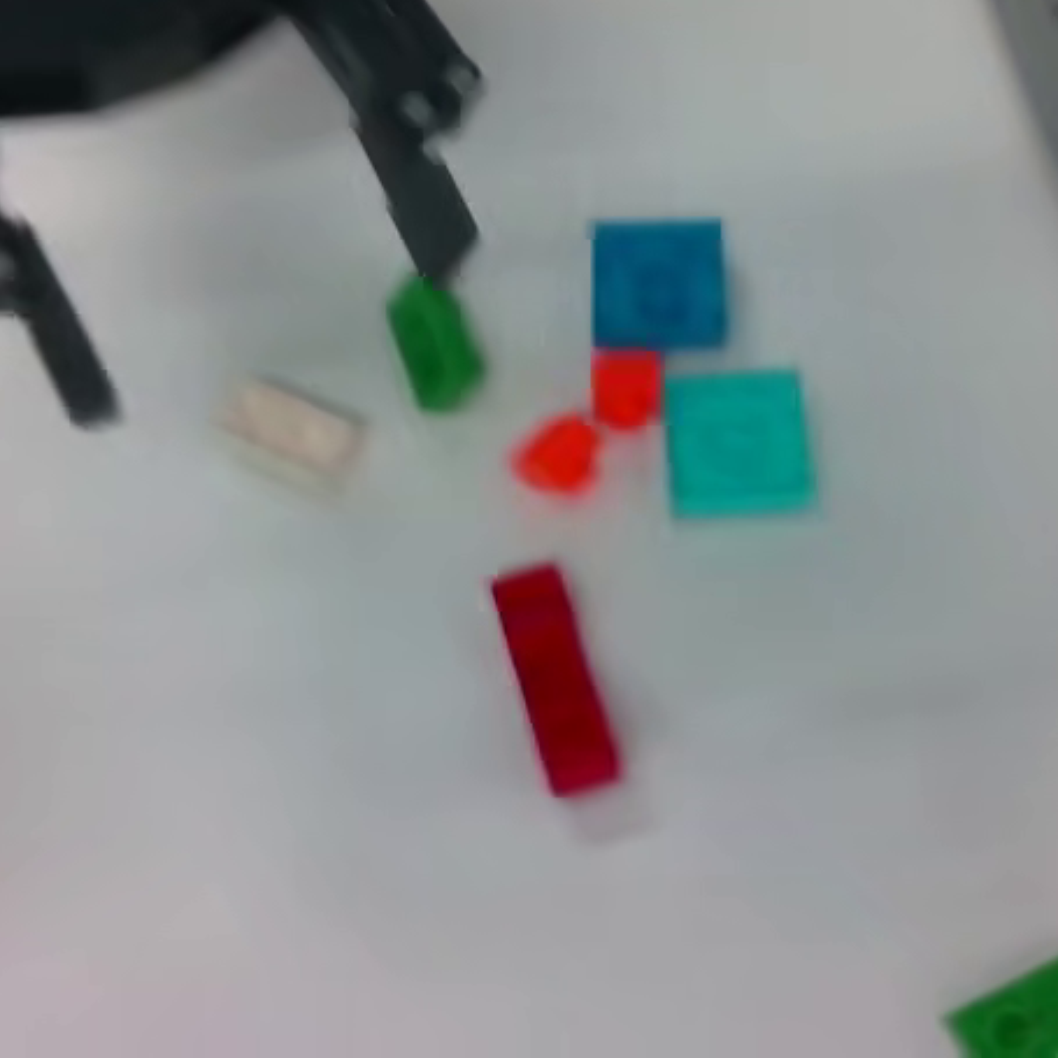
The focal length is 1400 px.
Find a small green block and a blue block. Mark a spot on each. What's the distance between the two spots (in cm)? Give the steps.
Small green block: at (438, 354), depth ≈ 33.3 cm
Blue block: at (656, 268), depth ≈ 33.9 cm
Gap in the image plane ≈ 5.6 cm
Depth gap = 33.9 − 33.3 = 0.6 cm
Straight-line distance = √(gap in the image plane² + depth gap²) = √(5.6² + 0.6²) = 5.6 cm
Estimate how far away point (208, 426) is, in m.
0.34
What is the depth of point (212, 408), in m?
0.34
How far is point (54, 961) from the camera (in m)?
0.29
